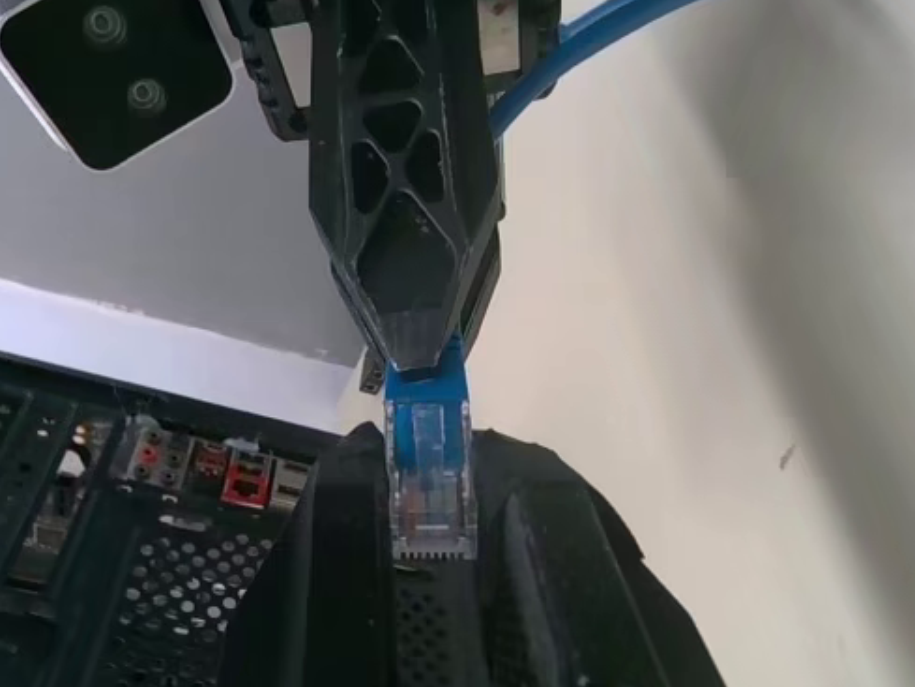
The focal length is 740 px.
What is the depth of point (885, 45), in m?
0.17
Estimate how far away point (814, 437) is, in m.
0.17
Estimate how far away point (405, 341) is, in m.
0.10
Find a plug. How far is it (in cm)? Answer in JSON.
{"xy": [429, 474], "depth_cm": 8.9}
